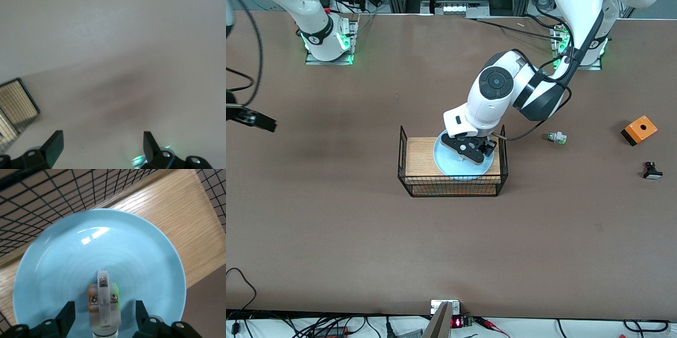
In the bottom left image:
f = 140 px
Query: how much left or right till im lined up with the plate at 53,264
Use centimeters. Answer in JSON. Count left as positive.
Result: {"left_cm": 5.7}
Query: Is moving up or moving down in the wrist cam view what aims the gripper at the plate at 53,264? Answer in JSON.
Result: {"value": "up"}
